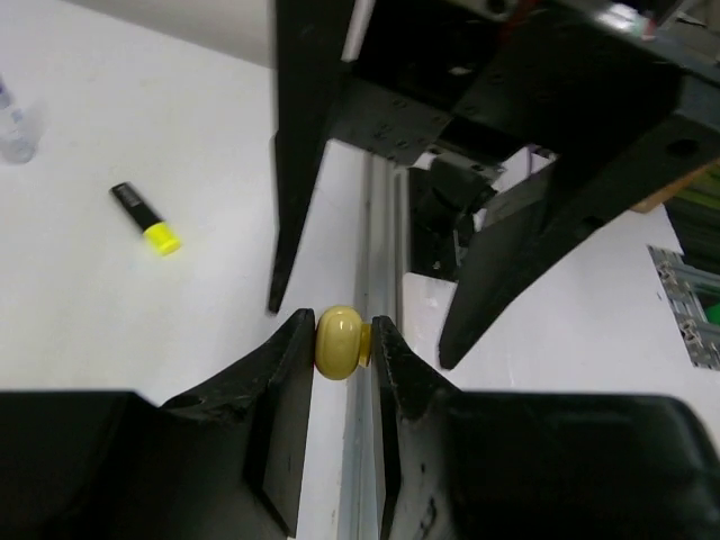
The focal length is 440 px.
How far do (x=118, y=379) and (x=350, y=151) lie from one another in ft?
1.492

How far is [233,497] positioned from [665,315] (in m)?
0.865

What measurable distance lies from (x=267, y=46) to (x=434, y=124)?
0.702m

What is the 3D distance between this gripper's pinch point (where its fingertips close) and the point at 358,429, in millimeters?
359

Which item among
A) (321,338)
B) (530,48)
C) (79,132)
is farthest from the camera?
(79,132)

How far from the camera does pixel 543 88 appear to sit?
4.87 inches

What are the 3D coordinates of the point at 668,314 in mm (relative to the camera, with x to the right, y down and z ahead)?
(527, 69, 746)

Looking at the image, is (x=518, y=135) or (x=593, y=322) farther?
(x=593, y=322)

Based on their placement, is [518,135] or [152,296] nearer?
[518,135]

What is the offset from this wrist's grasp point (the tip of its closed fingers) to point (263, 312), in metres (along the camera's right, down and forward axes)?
(-0.103, 0.027, 0.354)

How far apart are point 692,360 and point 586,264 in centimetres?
22.1

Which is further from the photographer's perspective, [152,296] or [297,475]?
[152,296]

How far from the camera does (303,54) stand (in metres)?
0.110

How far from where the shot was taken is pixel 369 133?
17.3 cm

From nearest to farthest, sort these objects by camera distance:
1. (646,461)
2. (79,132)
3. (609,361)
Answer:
(646,461) → (79,132) → (609,361)

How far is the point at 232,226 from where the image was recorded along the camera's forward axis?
0.547m

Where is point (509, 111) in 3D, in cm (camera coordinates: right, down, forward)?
(4.7, -5.1, 13.7)

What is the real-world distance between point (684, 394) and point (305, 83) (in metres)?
0.779

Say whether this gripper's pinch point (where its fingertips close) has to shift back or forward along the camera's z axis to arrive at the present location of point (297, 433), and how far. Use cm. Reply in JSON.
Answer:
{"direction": "back", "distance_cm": 3.5}

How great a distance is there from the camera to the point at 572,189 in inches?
5.23

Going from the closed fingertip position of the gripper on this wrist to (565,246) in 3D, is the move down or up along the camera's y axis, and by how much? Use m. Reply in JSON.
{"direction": "up", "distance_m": 0.026}

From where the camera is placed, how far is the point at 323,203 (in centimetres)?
61.8

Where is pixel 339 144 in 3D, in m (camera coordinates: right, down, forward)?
(-0.033, -0.202, 0.690)

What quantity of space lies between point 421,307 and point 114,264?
36.4 centimetres

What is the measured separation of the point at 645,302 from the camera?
0.743 m

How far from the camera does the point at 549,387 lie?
1.923 ft

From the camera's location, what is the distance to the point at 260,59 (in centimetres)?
73.9
